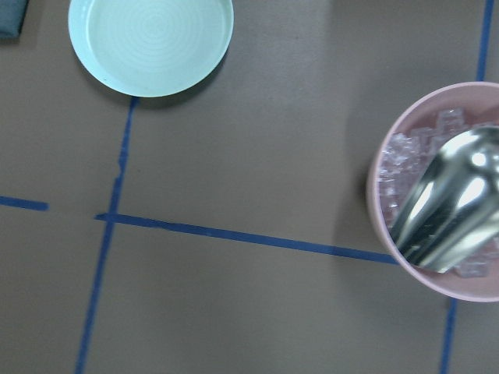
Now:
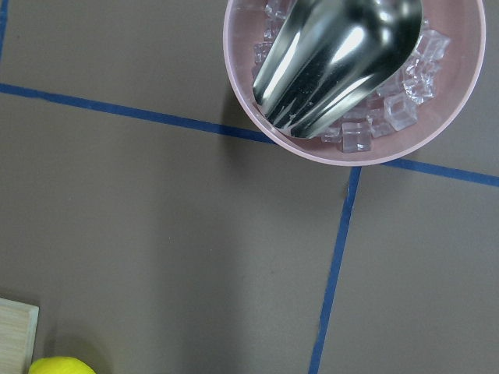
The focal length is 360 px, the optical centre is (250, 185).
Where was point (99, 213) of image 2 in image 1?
[218, 335]
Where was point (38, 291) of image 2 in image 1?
out of view
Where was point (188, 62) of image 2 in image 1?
[299, 191]
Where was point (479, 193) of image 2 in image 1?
out of view
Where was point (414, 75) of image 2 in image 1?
out of view
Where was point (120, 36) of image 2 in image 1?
[236, 169]
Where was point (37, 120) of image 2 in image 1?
[157, 248]
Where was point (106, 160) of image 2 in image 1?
[225, 283]
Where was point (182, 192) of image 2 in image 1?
[298, 310]
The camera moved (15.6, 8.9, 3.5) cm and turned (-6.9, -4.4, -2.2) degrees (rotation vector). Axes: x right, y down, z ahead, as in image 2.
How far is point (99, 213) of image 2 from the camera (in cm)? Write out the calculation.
Match in image 1: (218, 335)
Lens distortion: small
Without the rotation = (218, 335) rotated by (6.9, 4.4, 2.2) degrees = (242, 285)
Parallax in x = 242 - 99 = 143 px
Pixels from centre = 242 - 250 = -8 px
Depth = (focal length × move right - pixels from centre × move ahead) / parallax = (360 × 15.6 - (-8) × 3.5) / 143 = (5616 - (-28)) / 143 = 5644 / 143 = 39.5 cm
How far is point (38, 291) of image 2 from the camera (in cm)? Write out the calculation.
Match in image 1: out of view, so can't triangulate
Estimated depth ≈ 40.3 cm
